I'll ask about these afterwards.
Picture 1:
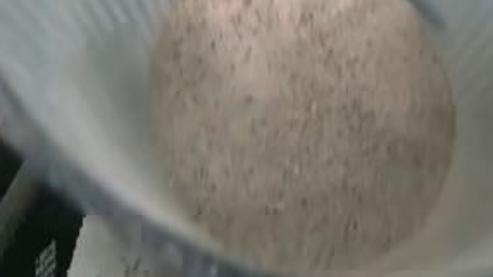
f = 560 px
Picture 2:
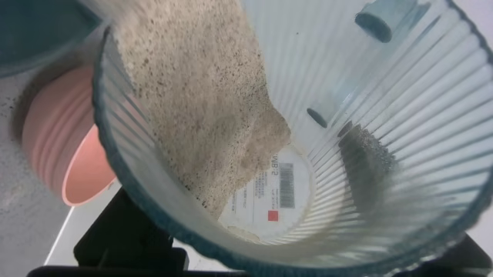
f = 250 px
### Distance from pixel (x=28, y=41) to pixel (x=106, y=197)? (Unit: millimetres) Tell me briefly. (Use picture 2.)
Best guess: 372 mm.

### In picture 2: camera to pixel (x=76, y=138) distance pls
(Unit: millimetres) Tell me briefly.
Roughly 181 mm from the viewpoint.

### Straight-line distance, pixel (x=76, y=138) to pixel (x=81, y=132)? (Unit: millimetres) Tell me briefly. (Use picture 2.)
approx 6 mm

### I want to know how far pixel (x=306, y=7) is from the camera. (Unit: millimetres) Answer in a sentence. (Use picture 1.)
I'd say 163 mm.

